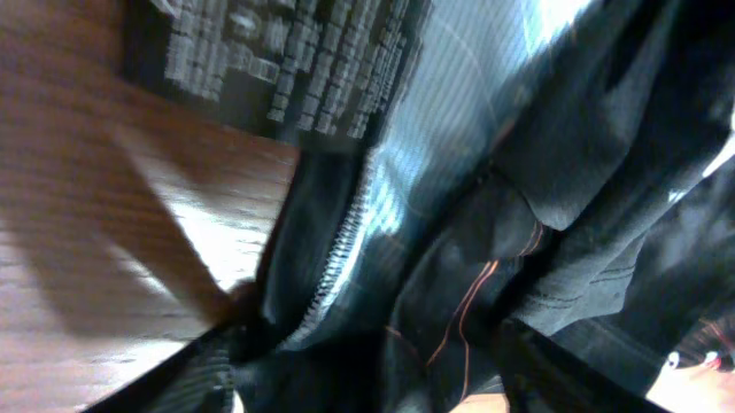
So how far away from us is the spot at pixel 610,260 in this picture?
Approx. 4.2 inches
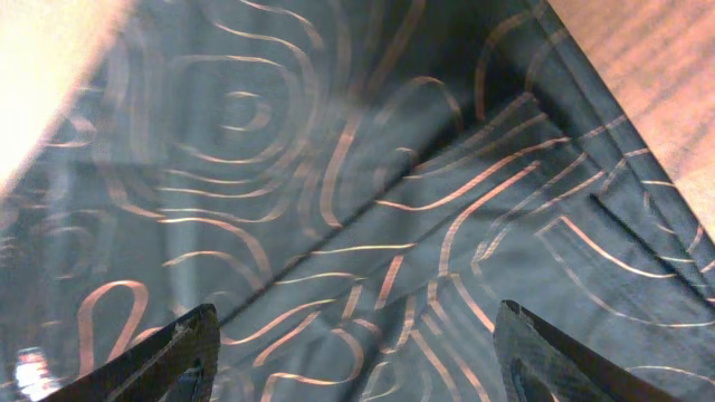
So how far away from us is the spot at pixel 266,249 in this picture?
Approx. 8.3 inches
